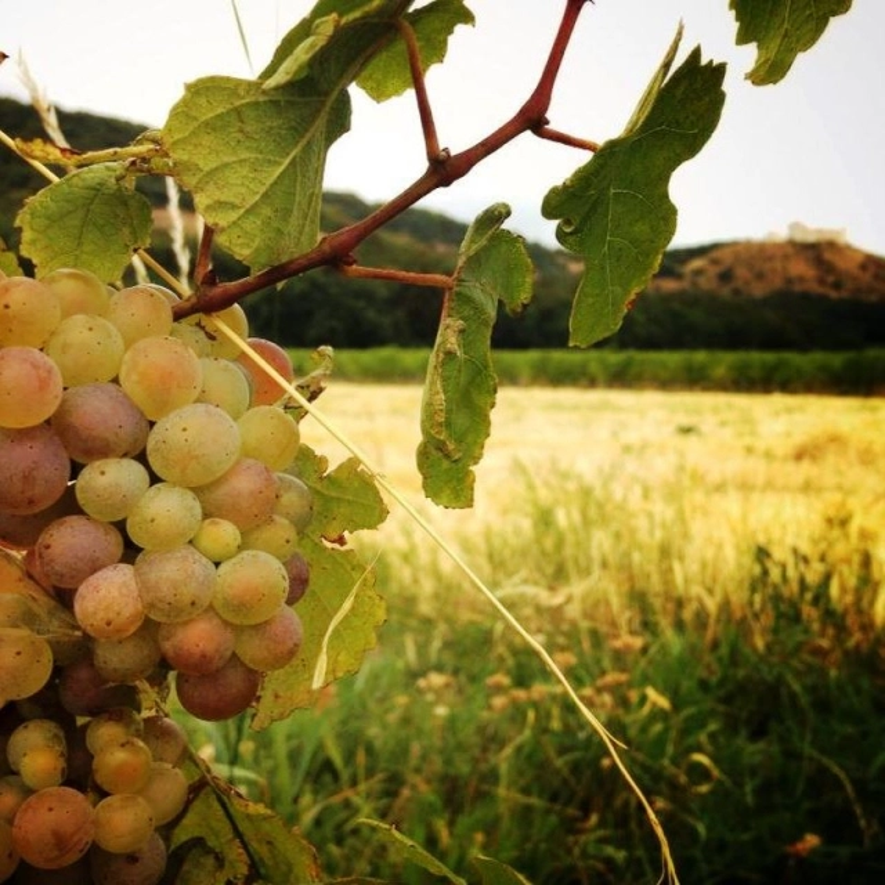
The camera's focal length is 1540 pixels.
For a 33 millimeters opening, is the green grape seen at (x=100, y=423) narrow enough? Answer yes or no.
Yes
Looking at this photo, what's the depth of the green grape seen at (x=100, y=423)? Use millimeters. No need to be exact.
254
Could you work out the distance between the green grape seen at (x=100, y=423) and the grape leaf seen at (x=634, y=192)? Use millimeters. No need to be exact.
108
